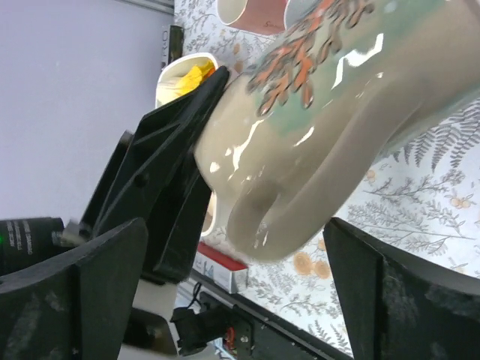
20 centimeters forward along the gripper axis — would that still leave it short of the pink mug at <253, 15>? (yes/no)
yes
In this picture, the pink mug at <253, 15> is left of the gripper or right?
Right, as far as I can tell.
